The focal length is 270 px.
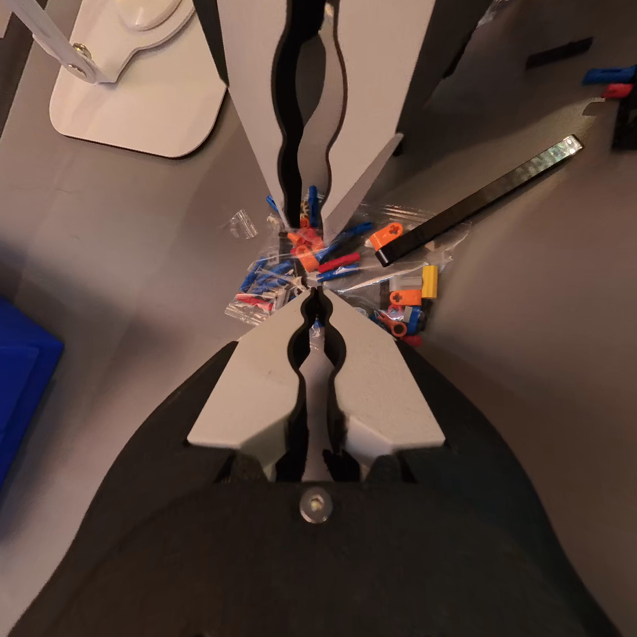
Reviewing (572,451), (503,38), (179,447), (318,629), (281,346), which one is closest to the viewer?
(318,629)

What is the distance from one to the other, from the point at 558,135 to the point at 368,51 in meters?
0.114

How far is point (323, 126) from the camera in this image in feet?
0.529

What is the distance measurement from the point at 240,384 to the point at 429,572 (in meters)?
0.058

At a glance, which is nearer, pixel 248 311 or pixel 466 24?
pixel 466 24

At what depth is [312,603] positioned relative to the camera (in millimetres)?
39

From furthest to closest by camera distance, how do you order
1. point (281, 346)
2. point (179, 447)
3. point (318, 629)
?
point (281, 346) → point (179, 447) → point (318, 629)

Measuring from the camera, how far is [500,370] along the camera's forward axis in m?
0.127

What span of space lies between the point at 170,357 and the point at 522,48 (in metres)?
0.262

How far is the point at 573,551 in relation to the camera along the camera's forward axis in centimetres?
11.5

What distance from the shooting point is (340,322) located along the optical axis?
10.5 centimetres

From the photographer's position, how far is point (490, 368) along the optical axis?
0.128 meters

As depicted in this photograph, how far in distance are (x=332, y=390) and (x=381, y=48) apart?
0.098 m

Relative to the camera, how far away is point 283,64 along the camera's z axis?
0.091m

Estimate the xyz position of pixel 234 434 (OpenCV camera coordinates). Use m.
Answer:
(-0.021, 0.028, 0.065)

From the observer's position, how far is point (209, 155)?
182 mm

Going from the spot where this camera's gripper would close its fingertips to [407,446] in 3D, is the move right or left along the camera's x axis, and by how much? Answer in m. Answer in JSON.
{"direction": "right", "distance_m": 0.021}

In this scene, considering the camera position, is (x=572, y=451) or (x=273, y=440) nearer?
(x=273, y=440)

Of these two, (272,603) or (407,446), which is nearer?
(272,603)

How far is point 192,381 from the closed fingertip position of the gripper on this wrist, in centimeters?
8.8

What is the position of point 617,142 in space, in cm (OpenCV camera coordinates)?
(13.0, -7.6, 11.6)

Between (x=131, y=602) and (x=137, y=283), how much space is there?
0.635 feet

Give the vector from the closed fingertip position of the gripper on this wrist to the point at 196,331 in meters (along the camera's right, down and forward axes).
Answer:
(-0.080, 0.024, 0.022)

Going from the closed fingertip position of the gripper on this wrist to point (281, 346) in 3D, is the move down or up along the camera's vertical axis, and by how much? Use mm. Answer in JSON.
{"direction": "down", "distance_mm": 25}

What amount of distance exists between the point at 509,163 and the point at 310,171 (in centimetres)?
10.4

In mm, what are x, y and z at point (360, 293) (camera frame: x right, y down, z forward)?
(23, -14, 146)

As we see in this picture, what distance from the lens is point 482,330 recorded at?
0.428 feet
